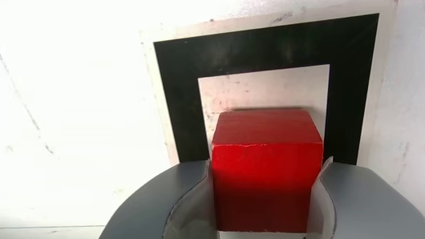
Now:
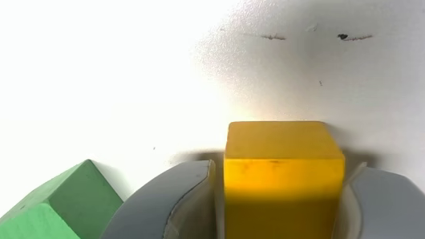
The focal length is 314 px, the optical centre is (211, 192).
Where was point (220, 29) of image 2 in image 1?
out of view
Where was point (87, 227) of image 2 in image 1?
out of view
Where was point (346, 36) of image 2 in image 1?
out of view
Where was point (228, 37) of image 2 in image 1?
out of view
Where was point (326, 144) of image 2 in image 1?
moved
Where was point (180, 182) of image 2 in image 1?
moved
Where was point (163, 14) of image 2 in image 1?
out of view
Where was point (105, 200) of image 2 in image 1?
out of view
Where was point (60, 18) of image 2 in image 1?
out of view
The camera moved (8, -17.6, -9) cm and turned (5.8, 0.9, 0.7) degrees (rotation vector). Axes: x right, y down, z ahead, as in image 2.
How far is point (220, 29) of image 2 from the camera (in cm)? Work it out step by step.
Same point in image 1: out of view, so can't triangulate
Depth by eye ≈ 11.9 cm
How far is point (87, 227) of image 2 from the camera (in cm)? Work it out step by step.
Same point in image 1: out of view, so can't triangulate
Depth by eye ≈ 13.2 cm
